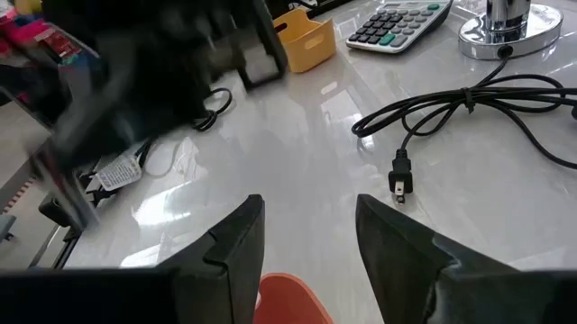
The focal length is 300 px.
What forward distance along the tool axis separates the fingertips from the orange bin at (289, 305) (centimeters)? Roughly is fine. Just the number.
5

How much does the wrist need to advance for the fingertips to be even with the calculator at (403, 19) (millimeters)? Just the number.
405

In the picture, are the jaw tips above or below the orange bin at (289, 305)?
above

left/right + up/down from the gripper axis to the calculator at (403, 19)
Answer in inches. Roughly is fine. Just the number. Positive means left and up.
-7, 4

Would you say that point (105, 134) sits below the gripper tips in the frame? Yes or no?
no

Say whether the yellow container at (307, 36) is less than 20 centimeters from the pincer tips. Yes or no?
no

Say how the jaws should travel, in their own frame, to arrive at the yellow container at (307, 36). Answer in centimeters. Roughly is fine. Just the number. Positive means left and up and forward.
-2, 8, 40

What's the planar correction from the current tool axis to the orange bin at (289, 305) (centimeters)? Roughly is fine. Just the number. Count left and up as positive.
1, -9

